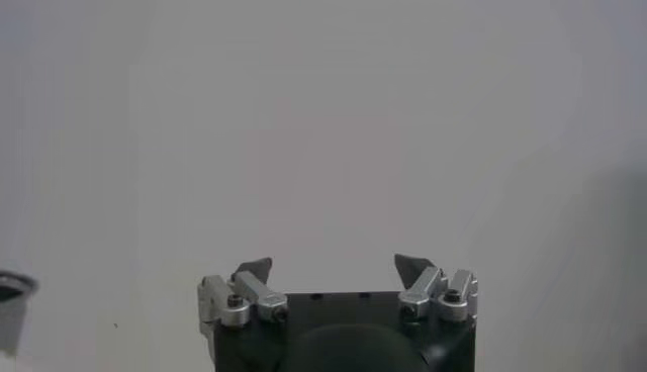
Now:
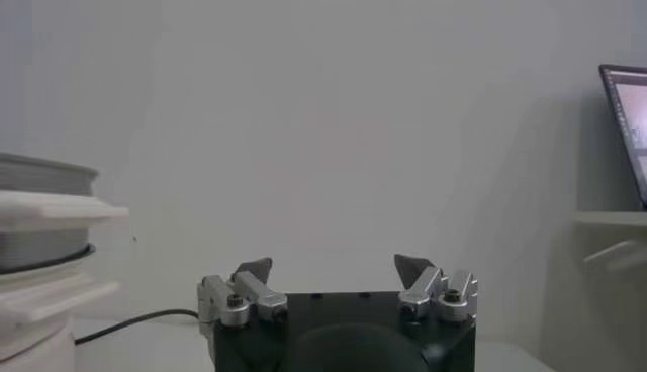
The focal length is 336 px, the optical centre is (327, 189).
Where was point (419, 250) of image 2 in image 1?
hidden
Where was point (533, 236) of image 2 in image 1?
[599, 337]
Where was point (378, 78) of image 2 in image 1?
[400, 141]
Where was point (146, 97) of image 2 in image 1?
[139, 162]
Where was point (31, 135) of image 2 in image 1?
[17, 203]
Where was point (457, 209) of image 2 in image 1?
[497, 300]
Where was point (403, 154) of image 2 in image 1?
[430, 230]
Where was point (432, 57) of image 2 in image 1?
[463, 116]
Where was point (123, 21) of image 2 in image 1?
[123, 82]
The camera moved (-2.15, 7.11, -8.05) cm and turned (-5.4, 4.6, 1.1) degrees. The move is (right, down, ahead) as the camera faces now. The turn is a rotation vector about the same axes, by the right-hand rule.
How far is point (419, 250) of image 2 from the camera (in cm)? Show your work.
Match in image 1: hidden, so can't triangulate
Estimated depth ≈ 57.5 cm
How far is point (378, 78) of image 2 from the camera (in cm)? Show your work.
Match in image 1: (400, 141)
Lens distortion: small
Without the rotation = (400, 141) rotated by (5.4, -4.6, -1.1) degrees = (372, 108)
Shift in y = 108 − 78 = 30 px
Pixels from centre = 108 − 189 = -81 px
Depth = (focal length × move down − pixels from centre × move ahead) ÷ shift = (336 × 7.11 − (-81) × (-8.05)) ÷ 30 = (2388.96 − 652.05) ÷ 30 = 1736.91 ÷ 30 = 57.9 cm
